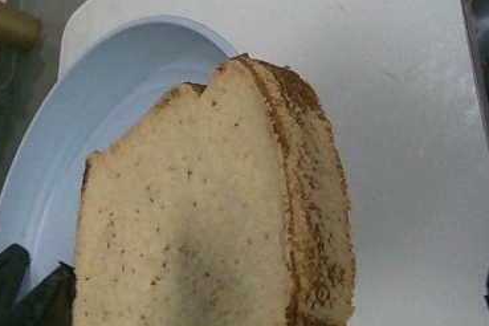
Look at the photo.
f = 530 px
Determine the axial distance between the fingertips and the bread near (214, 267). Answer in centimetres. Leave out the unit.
1.1
